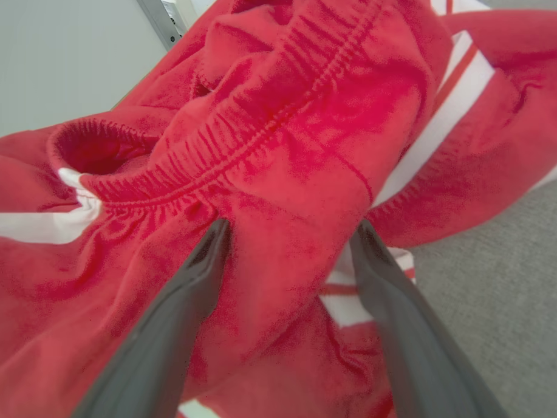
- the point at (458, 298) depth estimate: 11 centimetres
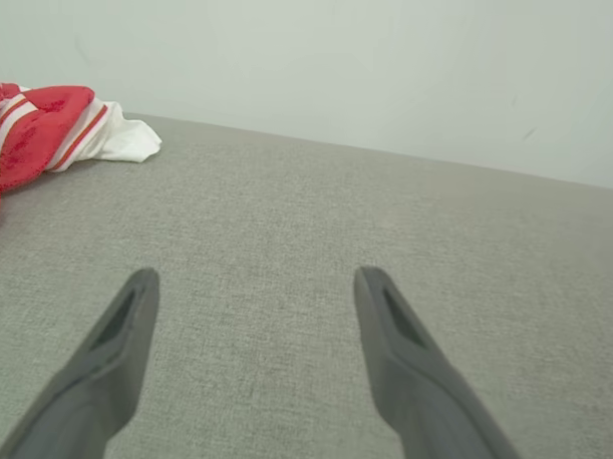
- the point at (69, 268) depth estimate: 26 centimetres
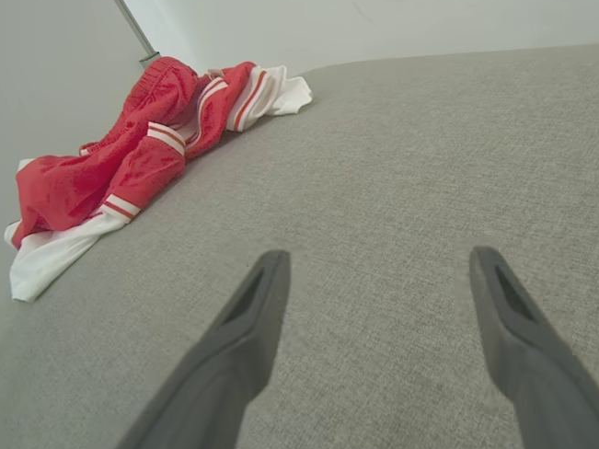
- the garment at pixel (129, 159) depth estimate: 43 centimetres
